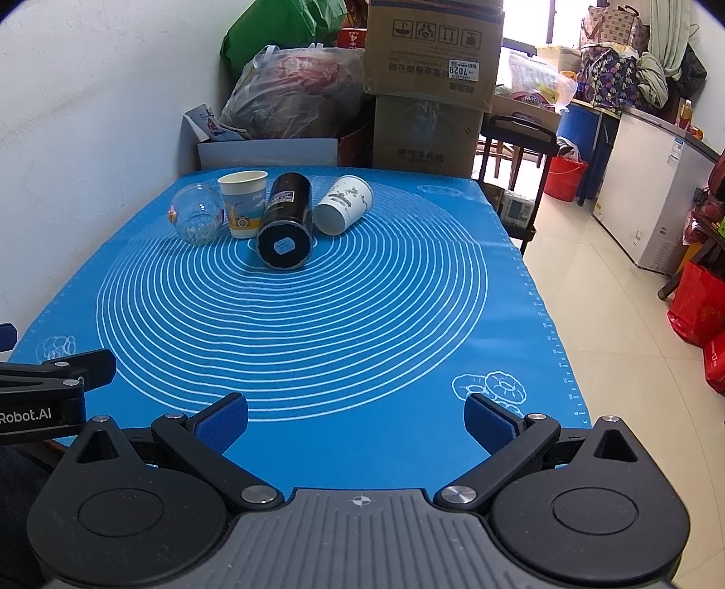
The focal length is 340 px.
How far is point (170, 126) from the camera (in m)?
0.584
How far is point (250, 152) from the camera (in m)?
0.681
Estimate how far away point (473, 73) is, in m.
0.488
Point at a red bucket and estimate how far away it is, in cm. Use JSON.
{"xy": [565, 174], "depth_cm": 181.1}
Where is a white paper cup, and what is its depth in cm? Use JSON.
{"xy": [348, 199], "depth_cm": 43.7}
